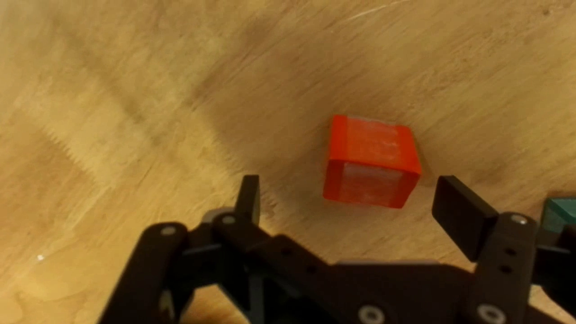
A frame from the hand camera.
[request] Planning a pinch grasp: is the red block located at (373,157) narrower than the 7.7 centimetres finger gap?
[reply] yes
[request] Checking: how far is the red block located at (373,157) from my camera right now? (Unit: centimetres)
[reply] 14.4 centimetres.
